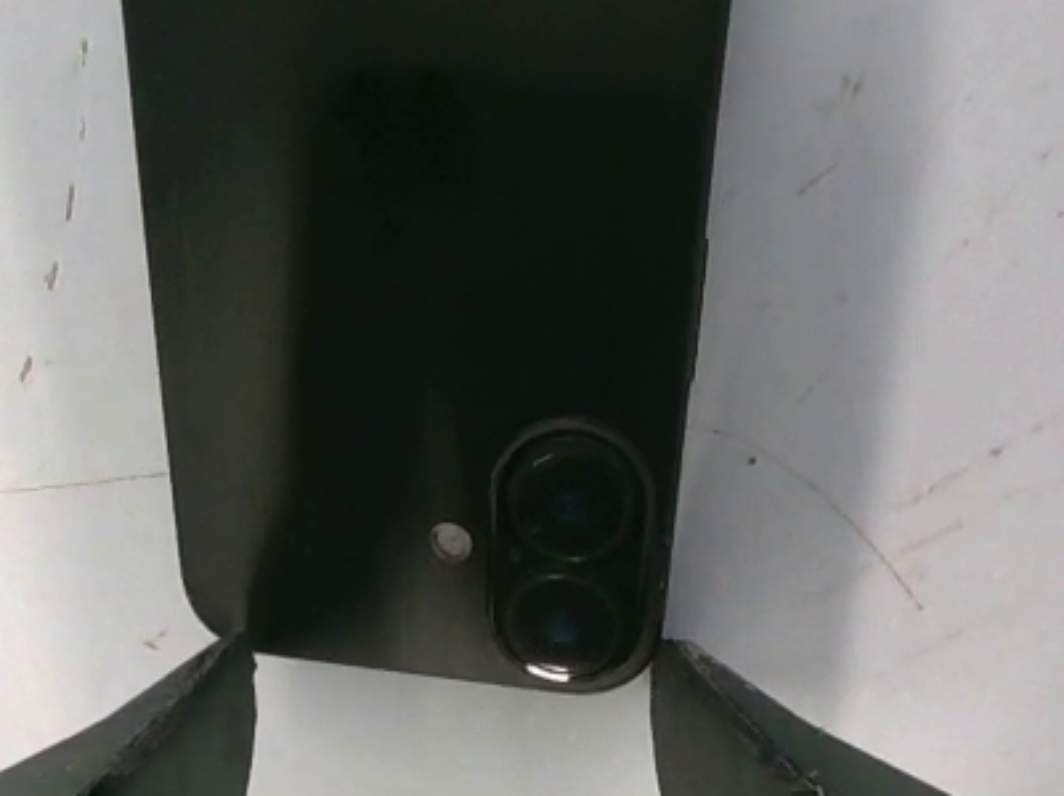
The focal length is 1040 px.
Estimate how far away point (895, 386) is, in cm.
12.6
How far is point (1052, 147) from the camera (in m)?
0.112
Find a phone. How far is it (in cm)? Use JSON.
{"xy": [428, 112], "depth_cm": 11.7}
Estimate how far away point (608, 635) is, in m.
0.139
